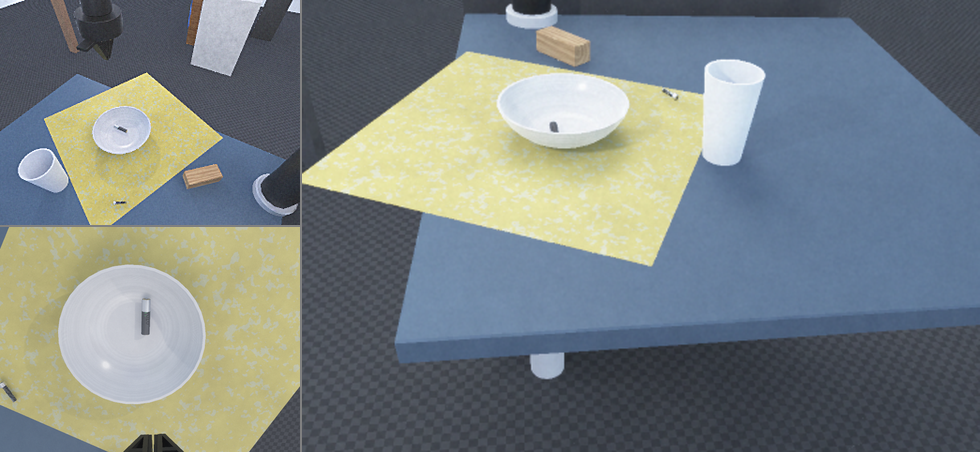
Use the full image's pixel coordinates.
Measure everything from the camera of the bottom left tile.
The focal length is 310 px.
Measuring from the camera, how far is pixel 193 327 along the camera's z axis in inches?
14.30

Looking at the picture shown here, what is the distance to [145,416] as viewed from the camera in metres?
0.433

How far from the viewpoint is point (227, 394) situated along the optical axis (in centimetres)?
42.2

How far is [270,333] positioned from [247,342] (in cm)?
3.2

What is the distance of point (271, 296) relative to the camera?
14.92 inches

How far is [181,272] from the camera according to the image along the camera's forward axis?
0.370 m

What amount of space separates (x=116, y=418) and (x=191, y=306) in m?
0.195

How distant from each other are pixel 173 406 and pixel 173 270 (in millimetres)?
185

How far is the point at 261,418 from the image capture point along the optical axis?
0.435 m

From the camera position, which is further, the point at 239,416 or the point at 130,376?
the point at 239,416

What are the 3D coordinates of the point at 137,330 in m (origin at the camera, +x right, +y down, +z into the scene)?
(-0.016, -0.011, 0.389)

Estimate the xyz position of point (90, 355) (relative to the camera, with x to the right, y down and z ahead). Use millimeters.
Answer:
(-73, 20, 386)

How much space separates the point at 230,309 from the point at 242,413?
0.506ft

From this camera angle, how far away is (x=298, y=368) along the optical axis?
16.14 inches

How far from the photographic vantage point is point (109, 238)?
35.9cm
